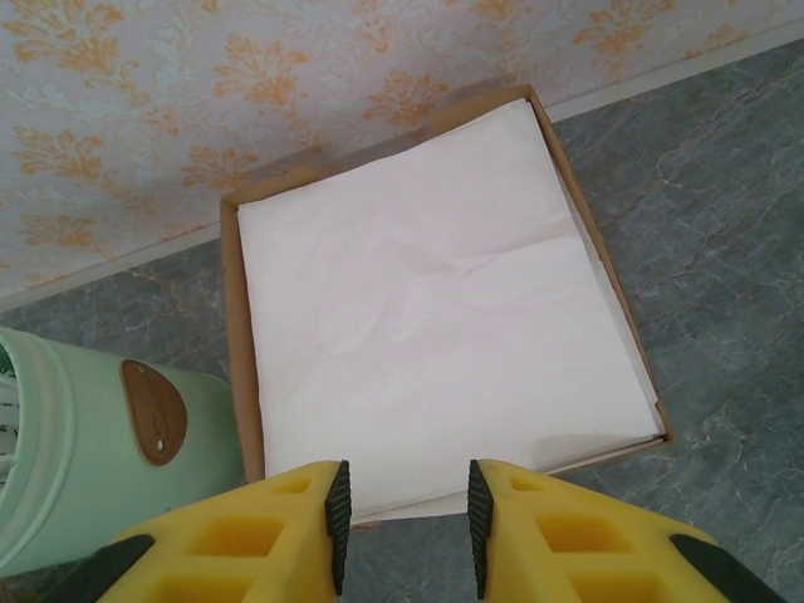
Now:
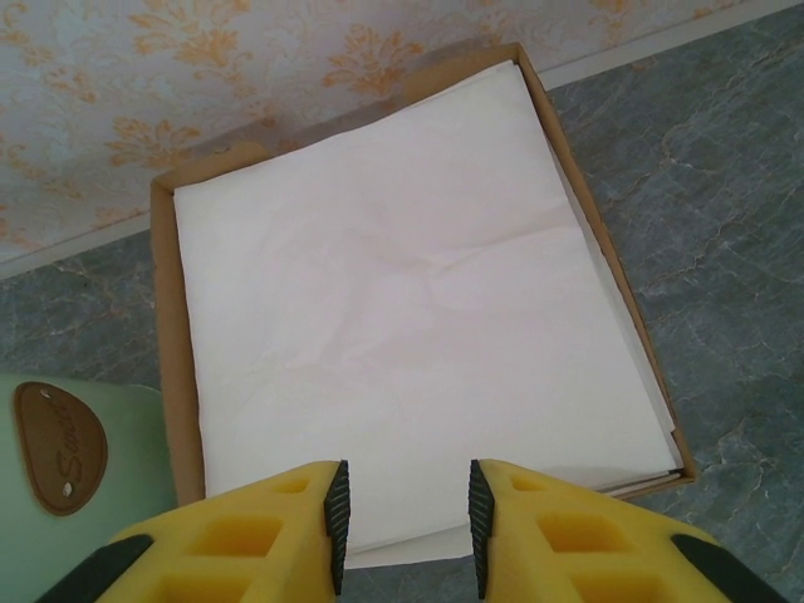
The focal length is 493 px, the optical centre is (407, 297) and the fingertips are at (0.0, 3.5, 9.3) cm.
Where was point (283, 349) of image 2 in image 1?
[329, 339]
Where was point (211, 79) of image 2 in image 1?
[273, 115]
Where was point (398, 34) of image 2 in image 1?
[429, 76]
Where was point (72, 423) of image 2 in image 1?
[161, 394]
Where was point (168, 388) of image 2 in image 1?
[235, 370]
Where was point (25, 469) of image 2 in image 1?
[132, 425]
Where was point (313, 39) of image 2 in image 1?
[358, 82]
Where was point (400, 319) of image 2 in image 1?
[428, 314]
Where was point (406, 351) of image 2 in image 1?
[433, 341]
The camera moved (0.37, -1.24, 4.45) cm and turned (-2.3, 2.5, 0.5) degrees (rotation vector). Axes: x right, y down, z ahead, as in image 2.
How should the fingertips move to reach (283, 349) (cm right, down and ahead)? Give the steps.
In image 1: (329, 339)
Lens distortion: small
With the camera's turn undone = (329, 339) rotated by (2.3, -2.5, -0.5) degrees = (307, 320)
Shift in y = 320 - 349 = -29 px
Pixels from centre = 320 - 297 = 23 px
Depth = (focal length × move down - pixels from centre × move ahead) / shift = (493 × (-1.24) - 23 × 4.45) / (-29) = (-611.32 - 102.35) / (-29) = -713.67 / (-29) = 24.6 cm
Right of the camera = (x - centre x) × depth / focal length = (283 - 407) × 24.6 / 493 = -6.2 cm
Down from the camera = (y - centre y) × depth / focal length = (349 - 297) × 24.6 / 493 = 2.6 cm
From the fingertips = (right, down, depth) - fingertips = (-6.2, 2.6, 24.6) - (0.0, 3.5, 9.3) = (-6.2, -0.9, 15.3) cm
Would the fingertips close on that exact spot? no
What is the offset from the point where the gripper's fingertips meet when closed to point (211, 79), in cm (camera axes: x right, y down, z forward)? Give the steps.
In image 1: (273, 115)
Lens distortion: small
With the camera's turn undone = (273, 115) rotated by (2.3, -2.5, -0.5) degrees = (246, 91)
Shift in x = 246 - 211 = 35 px
Pixels from centre = 246 - 407 = -161 px
Depth = (focal length × move right - pixels from centre × move ahead) / shift = (493 × 0.37 - (-161) × 4.45) / 35 = (182.41 - (-716.45)) / 35 = 898.86 / 35 = 25.7 cm
Right of the camera ≈ -10.3 cm
Down from the camera ≈ -11.5 cm
From the fingertips = (right, down, depth) - fingertips = (-10.3, -11.5, 25.7) - (0.0, 3.5, 9.3) = (-10.3, -15.0, 16.4) cm
Would the fingertips close on that exact spot? no
